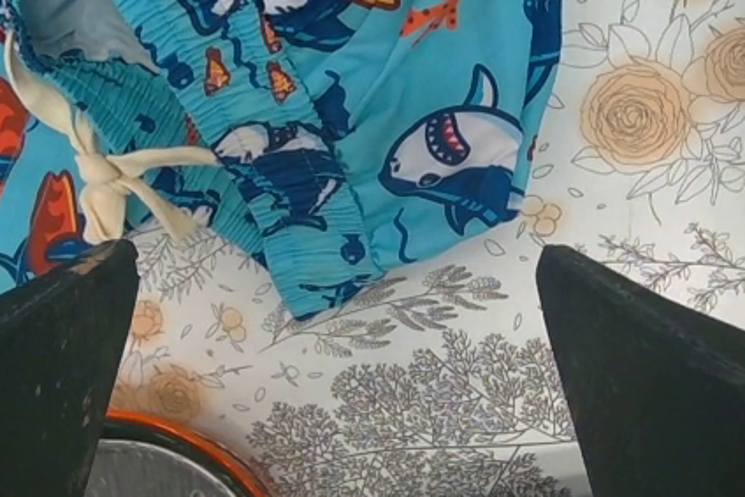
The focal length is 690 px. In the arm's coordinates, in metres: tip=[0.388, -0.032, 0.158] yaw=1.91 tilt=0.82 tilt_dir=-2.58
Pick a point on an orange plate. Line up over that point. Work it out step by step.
Orange plate: at (245, 482)
Where the gripper would land: (410, 199)
Error right in the image ~ -0.070 m
Error up in the image ~ -0.123 m
Image right, in the arm's axes = (cos(yaw), sin(yaw)) = (cos(1.91), sin(1.91)) = (-0.333, 0.943)
Image up, in the arm's axes = (-sin(yaw), cos(yaw)) = (-0.943, -0.333)
Move = error right * image right + error up * image up = -0.070 * (-0.333, 0.943) + (-0.123) * (-0.943, -0.333) = (0.139, -0.025) m
Goal = tip + move = (0.388, -0.032) + (0.139, -0.025) = (0.527, -0.057) m
Length of the move = sqrt(0.139**2 + (-0.025)**2) = 0.141 m
Lined up to begin with (within 0.02 m)? 0.141 >= 0.02, so no
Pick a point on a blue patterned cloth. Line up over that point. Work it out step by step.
Blue patterned cloth: at (289, 9)
Where the gripper would land: (410, 199)
Error right in the image ~ -0.040 m
Error up in the image ~ 0.067 m
Image right, in the arm's axes = (cos(yaw), sin(yaw)) = (cos(1.91), sin(1.91)) = (-0.333, 0.943)
Image up, in the arm's axes = (-sin(yaw), cos(yaw)) = (-0.943, -0.333)
Move = error right * image right + error up * image up = -0.040 * (-0.333, 0.943) + 0.067 * (-0.943, -0.333) = (-0.050, -0.060) m
Goal = tip + move = (0.388, -0.032) + (-0.050, -0.060) = (0.338, -0.092) m
Length of the move = sqrt((-0.050)**2 + (-0.060)**2) = 0.078 m
Lined up to begin with (within 0.02 m)? 0.078 >= 0.02, so no
